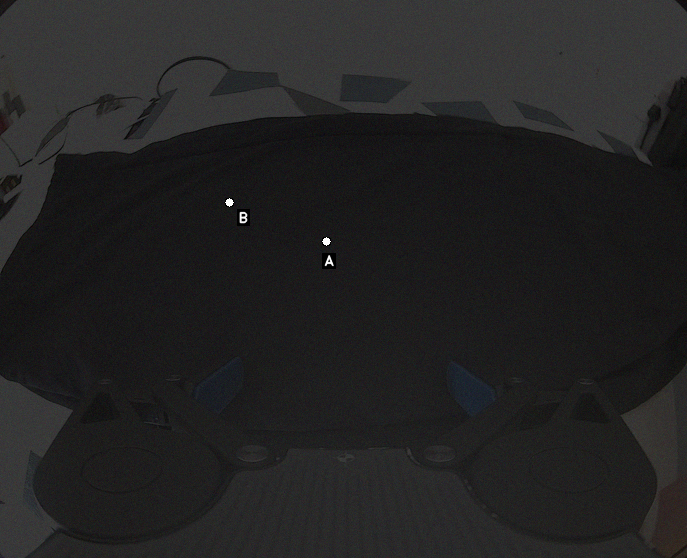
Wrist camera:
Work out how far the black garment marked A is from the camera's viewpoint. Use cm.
20.0 centimeters.

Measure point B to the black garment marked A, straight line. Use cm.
It comes to 8.3 centimeters.

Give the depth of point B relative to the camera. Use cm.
I'd estimate 21.9 centimeters.

